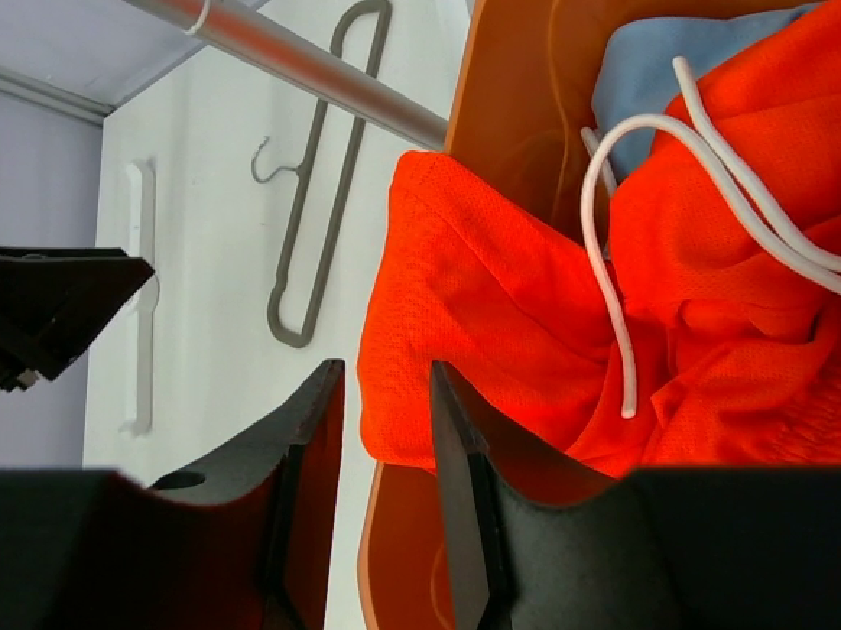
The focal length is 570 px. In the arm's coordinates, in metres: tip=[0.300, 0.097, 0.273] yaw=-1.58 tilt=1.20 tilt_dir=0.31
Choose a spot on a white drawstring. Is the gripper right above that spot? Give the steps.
White drawstring: at (788, 247)
Spot straight below the gripper: (586, 389)
Offset right in the picture ≈ 0.085 m
Offset up in the picture ≈ 0.046 m
Picture right, in the arm's axes = (cos(yaw), sin(yaw)) = (cos(-1.58), sin(-1.58)) = (-0.009, -1.000)
Picture up, in the arm's axes = (-sin(yaw), cos(yaw)) = (1.000, -0.009)
Move = offset right * picture right + offset up * picture up = 0.085 * (-0.009, -1.000) + 0.046 * (1.000, -0.009) = (0.045, -0.085) m
New position = tip + move = (0.300, 0.097) + (0.045, -0.085) = (0.345, 0.012) m
Distance to move = sqrt(0.045^2 + (-0.085)^2) = 0.096 m
Lined up (within 0.02 m)? 0.096 >= 0.02, so no
